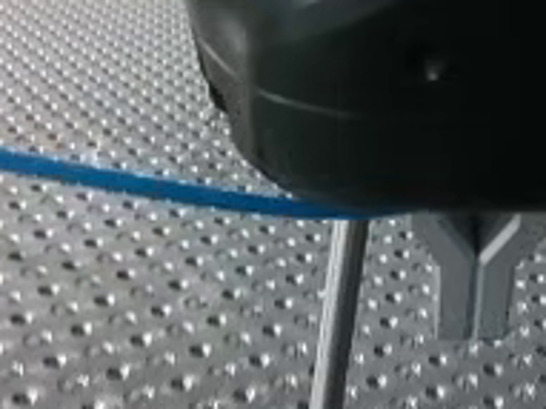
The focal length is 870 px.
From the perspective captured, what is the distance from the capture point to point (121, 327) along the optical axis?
0.305 metres

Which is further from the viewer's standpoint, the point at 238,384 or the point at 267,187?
the point at 267,187

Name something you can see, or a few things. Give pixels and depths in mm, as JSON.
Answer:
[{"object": "post", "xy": [327, 384], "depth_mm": 202}]

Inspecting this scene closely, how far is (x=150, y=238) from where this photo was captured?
1.201ft

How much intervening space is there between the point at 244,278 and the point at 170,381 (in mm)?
74

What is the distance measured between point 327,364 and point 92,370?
0.349 feet

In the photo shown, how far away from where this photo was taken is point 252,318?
317 mm

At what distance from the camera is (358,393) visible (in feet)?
0.916

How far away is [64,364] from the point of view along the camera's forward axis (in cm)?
28.4

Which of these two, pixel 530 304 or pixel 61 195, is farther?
pixel 61 195

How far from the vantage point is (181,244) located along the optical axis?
1.205 ft

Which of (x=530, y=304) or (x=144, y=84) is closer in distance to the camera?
(x=530, y=304)

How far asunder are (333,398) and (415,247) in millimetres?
189

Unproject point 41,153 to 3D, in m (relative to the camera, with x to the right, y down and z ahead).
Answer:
(-0.109, -0.024, 0.439)

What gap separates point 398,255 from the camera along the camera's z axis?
0.379 metres

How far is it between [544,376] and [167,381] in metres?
0.130

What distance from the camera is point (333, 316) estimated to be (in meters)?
0.194

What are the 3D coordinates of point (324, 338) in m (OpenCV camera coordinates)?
(0.012, 0.031, 0.198)
